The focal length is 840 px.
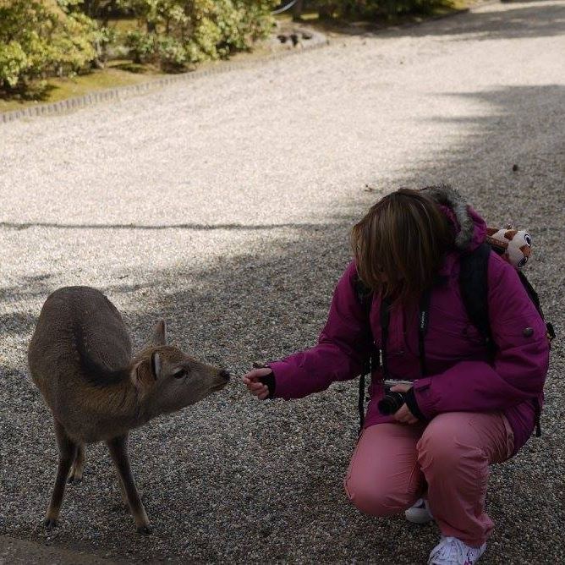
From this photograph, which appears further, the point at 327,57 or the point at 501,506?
the point at 327,57

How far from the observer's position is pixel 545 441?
3.97 m

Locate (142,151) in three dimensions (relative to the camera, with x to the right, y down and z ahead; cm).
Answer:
(-172, -161, 1039)

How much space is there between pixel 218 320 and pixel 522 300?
2924 mm

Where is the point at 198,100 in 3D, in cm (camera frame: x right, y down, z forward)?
(-133, -287, 1330)

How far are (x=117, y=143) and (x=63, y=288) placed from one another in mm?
7313

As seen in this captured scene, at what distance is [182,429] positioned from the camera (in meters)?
4.25

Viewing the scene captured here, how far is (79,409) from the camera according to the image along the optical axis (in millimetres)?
3314

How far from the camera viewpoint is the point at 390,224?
288 centimetres

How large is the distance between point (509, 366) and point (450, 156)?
709cm

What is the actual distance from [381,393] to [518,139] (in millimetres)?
7798

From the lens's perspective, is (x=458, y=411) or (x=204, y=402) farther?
(x=204, y=402)

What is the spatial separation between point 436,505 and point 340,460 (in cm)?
101

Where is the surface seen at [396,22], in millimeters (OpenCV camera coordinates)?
(3001, -6862, 22250)

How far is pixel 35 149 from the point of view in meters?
10.6

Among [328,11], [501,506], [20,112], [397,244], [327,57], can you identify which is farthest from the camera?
[328,11]

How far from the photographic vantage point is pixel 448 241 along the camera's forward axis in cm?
293

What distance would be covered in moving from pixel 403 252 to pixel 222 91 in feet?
37.9

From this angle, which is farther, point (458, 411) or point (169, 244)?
point (169, 244)

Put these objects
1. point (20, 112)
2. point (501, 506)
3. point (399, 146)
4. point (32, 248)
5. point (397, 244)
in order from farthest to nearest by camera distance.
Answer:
1. point (20, 112)
2. point (399, 146)
3. point (32, 248)
4. point (501, 506)
5. point (397, 244)

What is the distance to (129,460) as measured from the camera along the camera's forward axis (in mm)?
3994

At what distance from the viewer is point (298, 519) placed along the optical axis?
350 cm

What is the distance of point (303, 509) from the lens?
3566 millimetres
